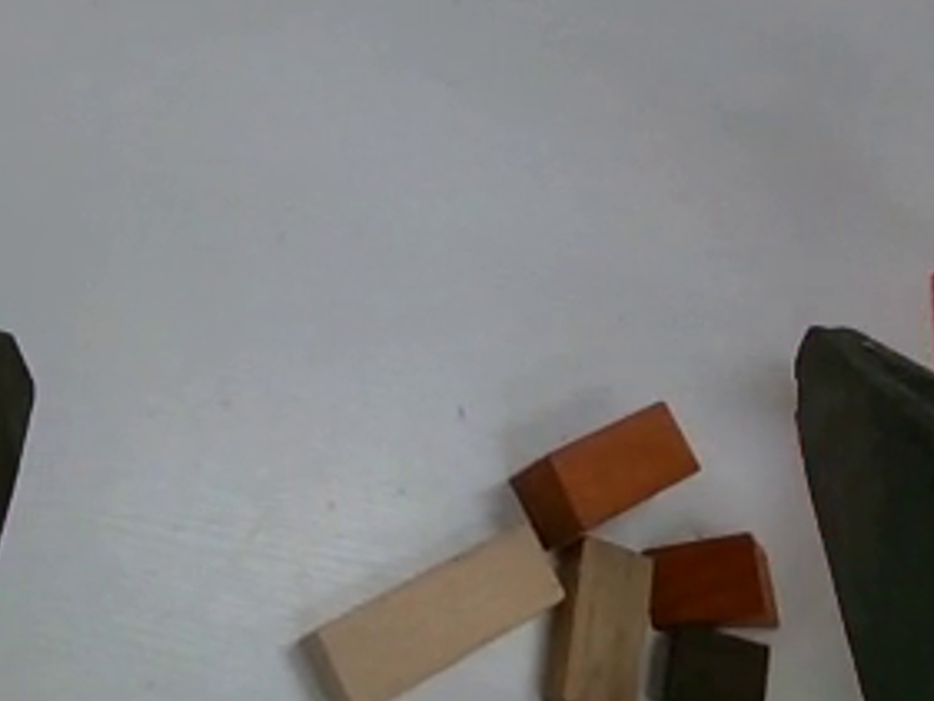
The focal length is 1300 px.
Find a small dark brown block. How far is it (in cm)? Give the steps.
Pixel: (716, 676)
Edges: (661, 673), (767, 685)
Span in pixels = √((767 - 661)² + (685 - 673)²) = 107 px
Physical span ≈ 4.0 cm
Depth = focal length × physical span / span in pixels = 1300 × 4.0 / 107 = 48.6 cm
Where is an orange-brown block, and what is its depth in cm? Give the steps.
Pixel: (603, 473)
Edges: (531, 514), (679, 432)
Span in pixels = √((679 - 531)² + (514 - 432)²) = 169 px
Physical span ≈ 6.4 cm
Depth = focal length × physical span / span in pixels = 1300 × 6.4 / 169 = 49.2 cm
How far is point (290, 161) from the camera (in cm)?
50.0
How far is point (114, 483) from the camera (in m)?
0.415
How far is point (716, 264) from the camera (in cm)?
57.3
